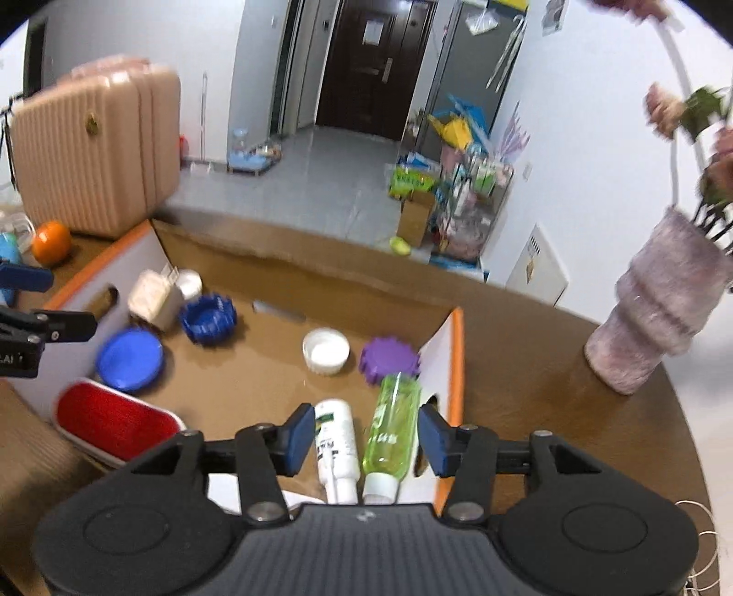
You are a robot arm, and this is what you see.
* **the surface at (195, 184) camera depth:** 223.2 centimeters
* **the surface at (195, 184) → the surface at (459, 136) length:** 198.5 centimeters
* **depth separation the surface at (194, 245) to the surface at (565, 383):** 4.8 centimeters
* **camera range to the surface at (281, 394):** 27.7 centimeters
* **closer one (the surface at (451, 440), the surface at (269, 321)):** The surface at (451, 440)
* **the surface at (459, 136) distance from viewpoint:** 201.4 centimeters
